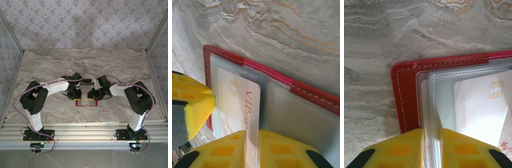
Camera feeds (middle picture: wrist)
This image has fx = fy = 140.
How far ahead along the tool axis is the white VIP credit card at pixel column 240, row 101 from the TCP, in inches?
0.7
